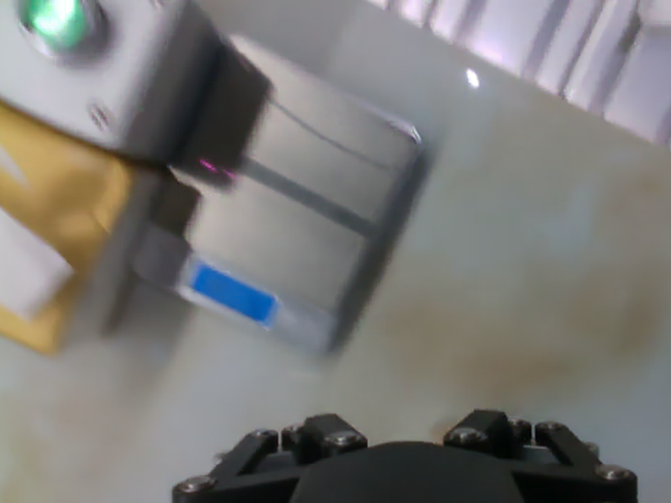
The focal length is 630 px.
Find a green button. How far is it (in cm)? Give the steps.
Pixel: (56, 23)
Endpoints: (27, 25), (87, 25)
Span in pixels = 87 - 27 = 60 px
Physical span ≈ 2.3 cm
Depth = focal length * physical span / span in pixels = 630 * 2.3 / 60 = 24.1 cm
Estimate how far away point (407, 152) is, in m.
0.32
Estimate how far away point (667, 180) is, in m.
0.33
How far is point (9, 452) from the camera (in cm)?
32.2
